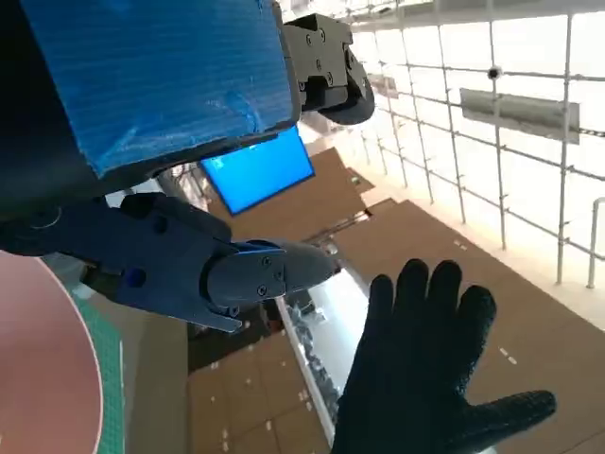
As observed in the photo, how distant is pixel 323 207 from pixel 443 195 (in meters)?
1.72

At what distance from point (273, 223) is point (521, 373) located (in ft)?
7.29

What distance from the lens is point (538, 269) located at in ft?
10.16

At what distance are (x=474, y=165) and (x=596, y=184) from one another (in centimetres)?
121.7

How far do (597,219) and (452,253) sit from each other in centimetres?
102.6

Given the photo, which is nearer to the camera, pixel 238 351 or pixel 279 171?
pixel 279 171

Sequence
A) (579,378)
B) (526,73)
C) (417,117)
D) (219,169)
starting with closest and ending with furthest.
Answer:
1. (219,169)
2. (579,378)
3. (526,73)
4. (417,117)

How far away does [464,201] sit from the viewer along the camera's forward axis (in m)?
4.04

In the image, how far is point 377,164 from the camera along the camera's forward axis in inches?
210.44

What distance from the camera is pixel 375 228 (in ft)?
12.35

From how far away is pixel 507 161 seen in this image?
3309 millimetres

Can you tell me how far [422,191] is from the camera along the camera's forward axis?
4.67 m

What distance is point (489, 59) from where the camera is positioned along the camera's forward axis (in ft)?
9.88

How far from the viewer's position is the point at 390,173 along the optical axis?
205.70 inches

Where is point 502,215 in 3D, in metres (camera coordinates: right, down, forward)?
(1.924, -0.136, 3.525)

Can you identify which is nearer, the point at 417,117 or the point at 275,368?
the point at 275,368

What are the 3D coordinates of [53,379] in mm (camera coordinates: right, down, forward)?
(-196, 119, 290)

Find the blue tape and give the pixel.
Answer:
[156, 77]
